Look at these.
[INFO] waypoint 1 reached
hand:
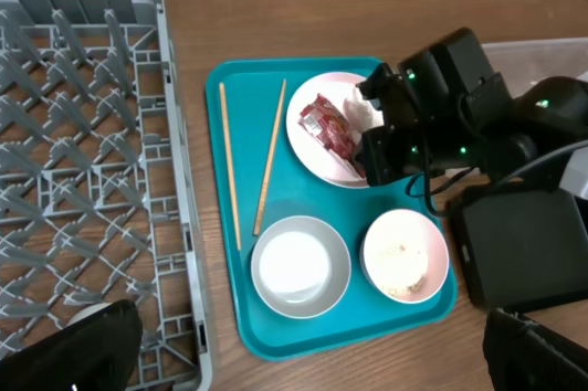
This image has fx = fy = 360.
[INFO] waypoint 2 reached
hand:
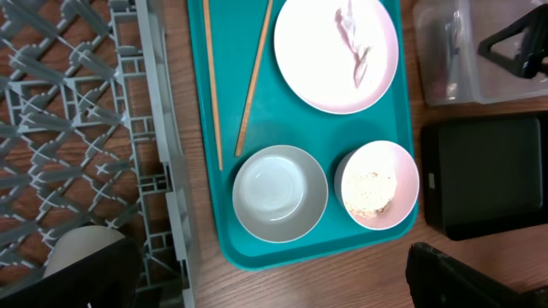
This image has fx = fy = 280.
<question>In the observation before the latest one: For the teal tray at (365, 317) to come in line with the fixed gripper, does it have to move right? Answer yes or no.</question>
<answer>No</answer>
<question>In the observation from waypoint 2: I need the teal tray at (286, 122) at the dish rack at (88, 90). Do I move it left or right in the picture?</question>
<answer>left</answer>
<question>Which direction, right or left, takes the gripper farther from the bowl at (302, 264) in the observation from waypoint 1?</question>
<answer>right</answer>
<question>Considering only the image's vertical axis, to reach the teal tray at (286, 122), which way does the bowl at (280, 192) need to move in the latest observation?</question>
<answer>up</answer>
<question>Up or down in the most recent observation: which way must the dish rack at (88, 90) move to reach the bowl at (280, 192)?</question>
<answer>down</answer>
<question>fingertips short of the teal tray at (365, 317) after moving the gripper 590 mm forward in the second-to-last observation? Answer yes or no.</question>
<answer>No</answer>
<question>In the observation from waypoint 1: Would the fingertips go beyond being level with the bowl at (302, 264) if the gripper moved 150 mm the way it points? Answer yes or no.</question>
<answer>No</answer>
